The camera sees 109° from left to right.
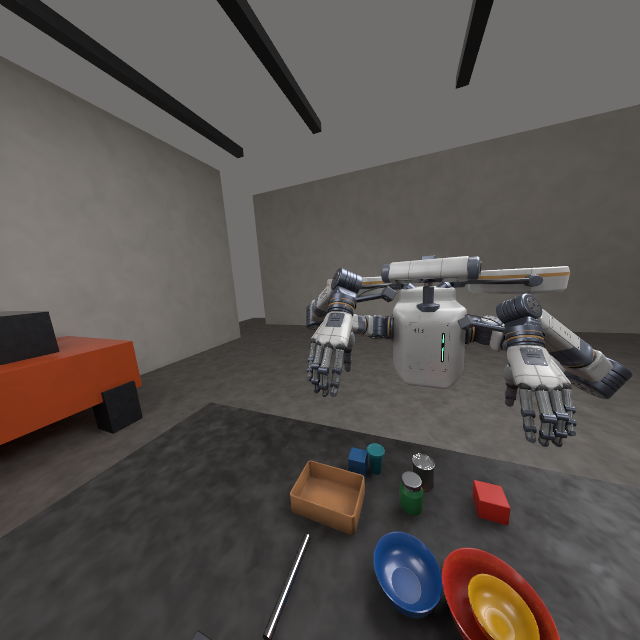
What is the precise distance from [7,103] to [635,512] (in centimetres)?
552.6

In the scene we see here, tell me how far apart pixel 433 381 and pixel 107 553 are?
3.290 ft

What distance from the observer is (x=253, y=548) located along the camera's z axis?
0.513 m

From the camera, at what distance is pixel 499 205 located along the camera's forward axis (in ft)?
15.988

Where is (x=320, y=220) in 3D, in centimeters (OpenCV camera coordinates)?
(1.4, -277.9, 636.3)

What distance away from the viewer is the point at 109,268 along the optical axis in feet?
11.284

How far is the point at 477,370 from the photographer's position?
10.733 ft

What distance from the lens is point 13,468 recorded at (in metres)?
1.939

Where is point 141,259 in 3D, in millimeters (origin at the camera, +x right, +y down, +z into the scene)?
(-3011, -1021, 3843)

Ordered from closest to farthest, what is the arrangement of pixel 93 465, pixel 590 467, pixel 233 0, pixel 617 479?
pixel 617 479 < pixel 590 467 < pixel 93 465 < pixel 233 0

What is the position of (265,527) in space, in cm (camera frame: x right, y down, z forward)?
(-13.3, 50.6, 55.5)

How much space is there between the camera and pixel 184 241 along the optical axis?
4561mm

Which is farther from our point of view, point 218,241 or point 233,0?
point 218,241

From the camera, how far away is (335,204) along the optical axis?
6.130 m

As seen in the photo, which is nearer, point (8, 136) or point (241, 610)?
point (241, 610)

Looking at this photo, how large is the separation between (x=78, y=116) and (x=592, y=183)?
8528 millimetres

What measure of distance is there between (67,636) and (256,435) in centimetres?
53.8

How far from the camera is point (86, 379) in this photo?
2.154 m

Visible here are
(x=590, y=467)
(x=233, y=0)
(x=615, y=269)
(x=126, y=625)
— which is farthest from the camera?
(x=615, y=269)

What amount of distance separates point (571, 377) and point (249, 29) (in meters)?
3.783

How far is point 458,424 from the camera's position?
2.156 metres

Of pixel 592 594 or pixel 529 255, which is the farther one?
pixel 529 255

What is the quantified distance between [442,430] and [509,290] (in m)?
1.791
